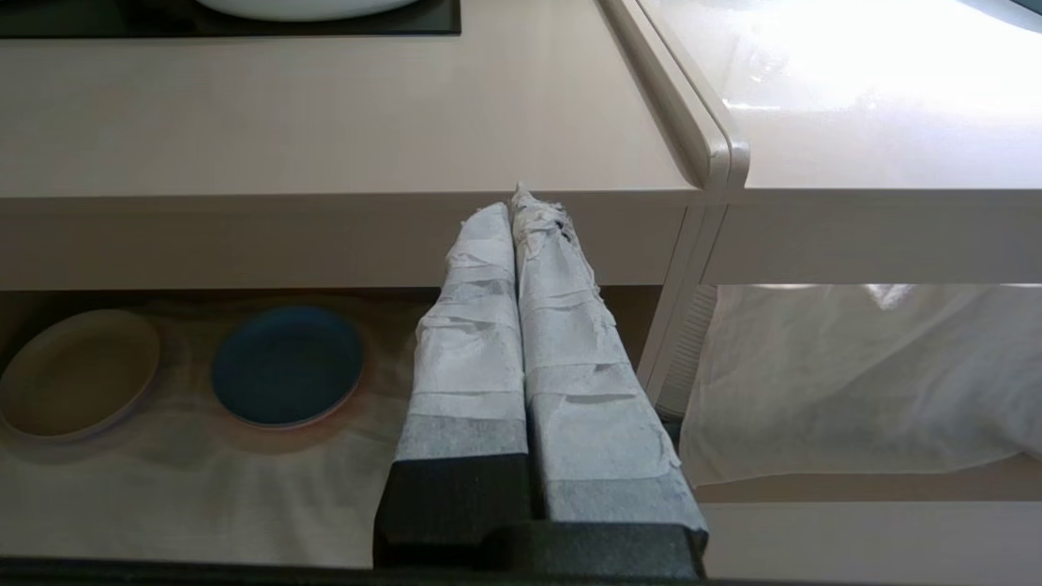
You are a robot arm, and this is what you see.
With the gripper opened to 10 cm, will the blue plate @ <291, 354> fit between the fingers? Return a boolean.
False

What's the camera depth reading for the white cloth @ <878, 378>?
The camera is 69.3 cm from the white cloth @ <878, 378>.

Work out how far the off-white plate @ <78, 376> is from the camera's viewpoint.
74.9 cm, roughly.

